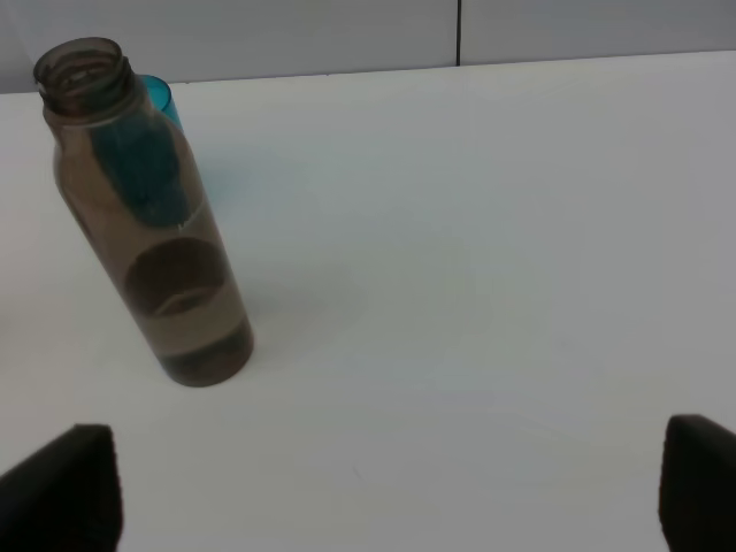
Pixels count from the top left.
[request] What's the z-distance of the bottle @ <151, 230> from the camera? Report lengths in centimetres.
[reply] 32.7 centimetres
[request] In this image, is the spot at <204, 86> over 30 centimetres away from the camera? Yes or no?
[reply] yes
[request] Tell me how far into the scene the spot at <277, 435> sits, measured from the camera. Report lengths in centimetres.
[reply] 41.1 centimetres
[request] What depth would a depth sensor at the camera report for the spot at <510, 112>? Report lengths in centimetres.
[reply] 59.8 centimetres
